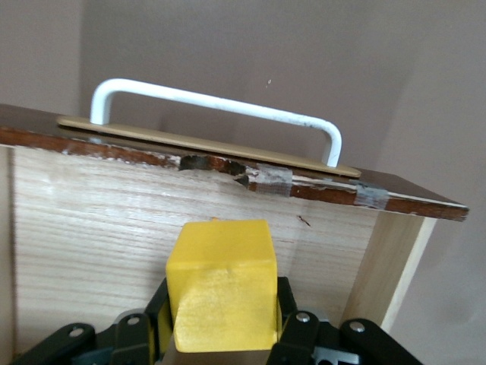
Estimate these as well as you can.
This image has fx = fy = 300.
- Could a parallel gripper set to 5 in close around the yellow block located at (x=222, y=264)? (yes/no)
- yes
- Of the two, the white handle located at (x=105, y=91) and the yellow block located at (x=222, y=264), which one is farther back?
- Looking at the white handle located at (x=105, y=91) and the yellow block located at (x=222, y=264), the one further back is the white handle.
